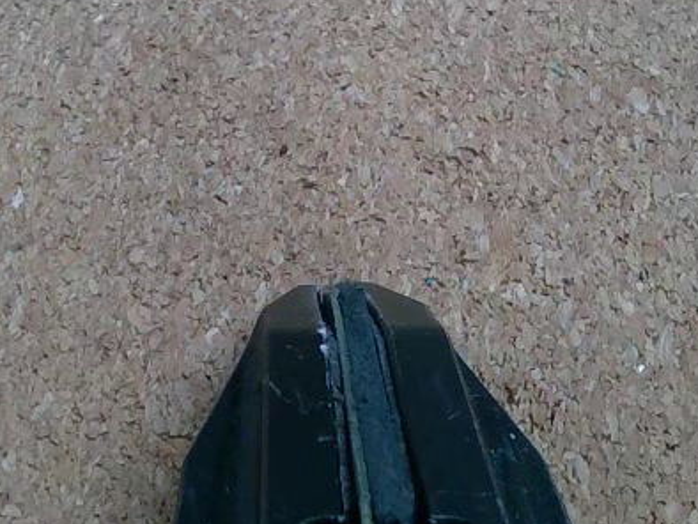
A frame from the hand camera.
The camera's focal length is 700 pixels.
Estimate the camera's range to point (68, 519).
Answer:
3.9 inches
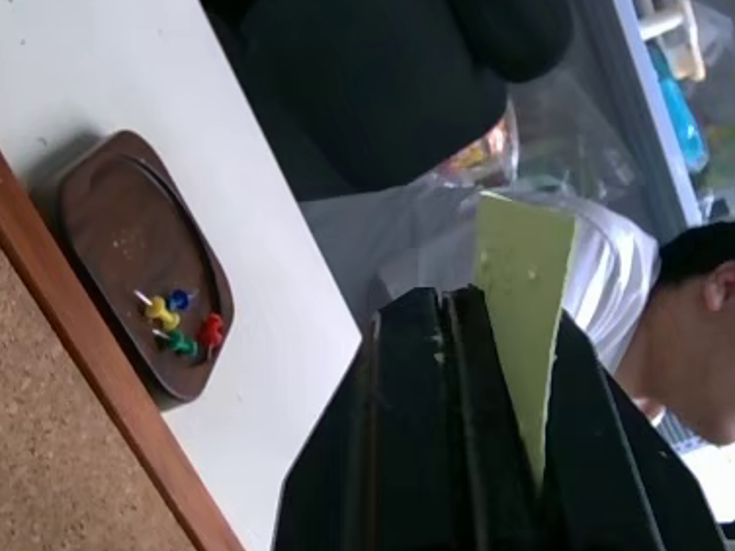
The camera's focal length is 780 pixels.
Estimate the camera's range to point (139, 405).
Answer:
9.5 inches
